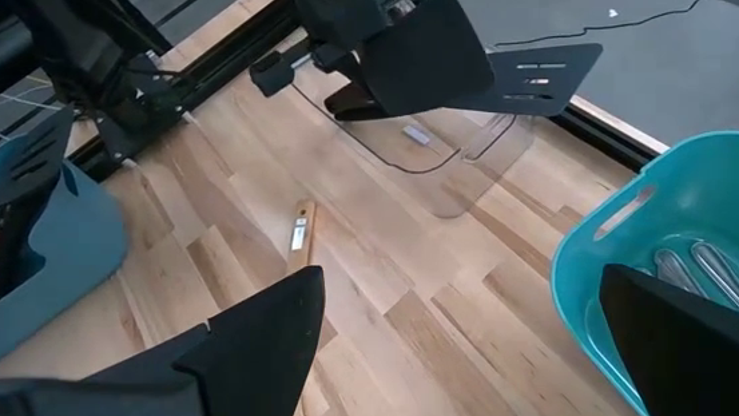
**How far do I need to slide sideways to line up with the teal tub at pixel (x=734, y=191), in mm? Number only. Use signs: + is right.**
222

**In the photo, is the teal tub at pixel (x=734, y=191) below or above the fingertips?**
above

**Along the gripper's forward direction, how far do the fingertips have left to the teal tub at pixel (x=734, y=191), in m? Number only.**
0.215

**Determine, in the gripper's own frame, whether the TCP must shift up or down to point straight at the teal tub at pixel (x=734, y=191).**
down

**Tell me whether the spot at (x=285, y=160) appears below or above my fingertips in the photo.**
above

